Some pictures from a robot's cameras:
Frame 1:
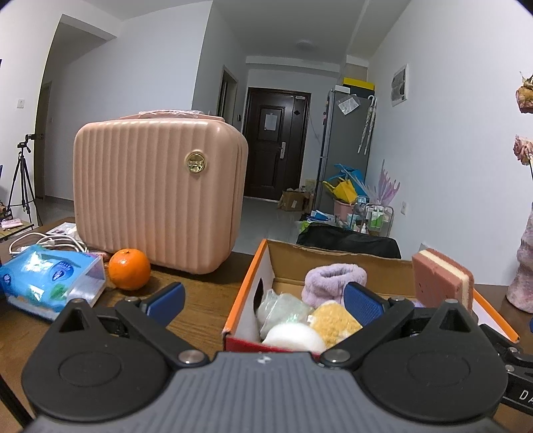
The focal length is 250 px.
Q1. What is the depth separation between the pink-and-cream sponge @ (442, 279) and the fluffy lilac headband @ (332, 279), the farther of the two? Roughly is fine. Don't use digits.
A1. ninety-eight millimetres

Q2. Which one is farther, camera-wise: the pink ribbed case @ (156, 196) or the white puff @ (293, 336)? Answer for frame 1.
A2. the pink ribbed case

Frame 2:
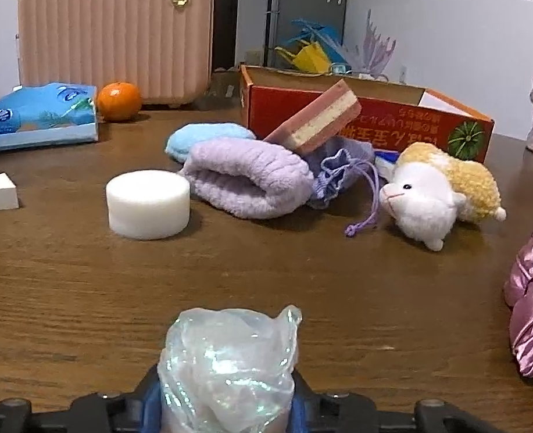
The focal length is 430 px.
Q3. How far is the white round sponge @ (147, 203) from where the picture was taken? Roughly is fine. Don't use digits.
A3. two hundred eighty-one millimetres

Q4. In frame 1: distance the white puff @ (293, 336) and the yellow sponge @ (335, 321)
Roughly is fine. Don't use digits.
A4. fifty-seven millimetres

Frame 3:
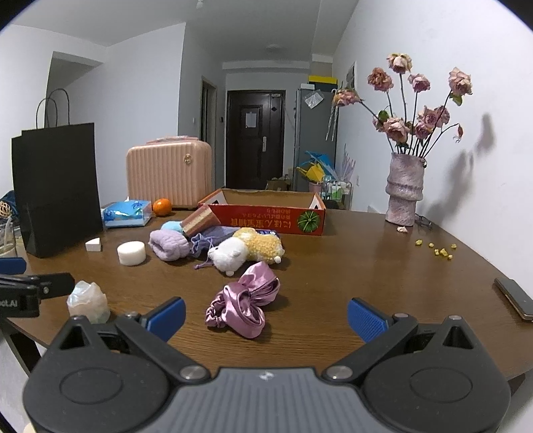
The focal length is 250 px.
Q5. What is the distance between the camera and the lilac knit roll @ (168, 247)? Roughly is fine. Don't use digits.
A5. four hundred forty millimetres

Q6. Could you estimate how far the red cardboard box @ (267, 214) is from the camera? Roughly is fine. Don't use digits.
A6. six hundred twenty-five millimetres

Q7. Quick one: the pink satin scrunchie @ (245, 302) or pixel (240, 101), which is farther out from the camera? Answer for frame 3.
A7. pixel (240, 101)

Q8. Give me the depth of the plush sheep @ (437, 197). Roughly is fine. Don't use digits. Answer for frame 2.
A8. three hundred seven millimetres

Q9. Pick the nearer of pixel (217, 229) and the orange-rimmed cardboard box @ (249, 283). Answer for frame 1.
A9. the orange-rimmed cardboard box @ (249, 283)

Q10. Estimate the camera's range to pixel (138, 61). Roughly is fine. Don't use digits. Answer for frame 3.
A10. two thousand five hundred fifty-nine millimetres

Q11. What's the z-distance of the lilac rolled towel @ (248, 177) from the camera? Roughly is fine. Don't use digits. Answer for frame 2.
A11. three hundred fifteen millimetres

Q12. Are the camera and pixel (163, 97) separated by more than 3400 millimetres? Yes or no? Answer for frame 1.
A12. no

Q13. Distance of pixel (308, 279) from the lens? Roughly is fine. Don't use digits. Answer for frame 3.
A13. four hundred twenty-two millimetres

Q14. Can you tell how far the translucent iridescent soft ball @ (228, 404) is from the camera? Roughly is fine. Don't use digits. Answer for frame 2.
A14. one hundred eleven millimetres

